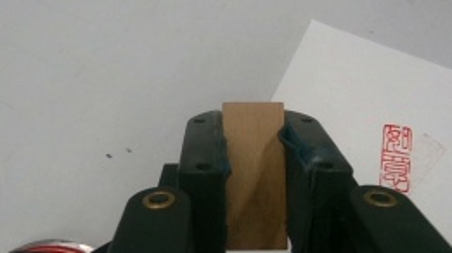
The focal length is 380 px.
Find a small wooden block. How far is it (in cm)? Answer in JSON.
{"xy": [251, 120], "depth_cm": 9.8}
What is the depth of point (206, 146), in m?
0.089
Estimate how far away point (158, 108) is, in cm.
18.7
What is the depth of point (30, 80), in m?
0.197
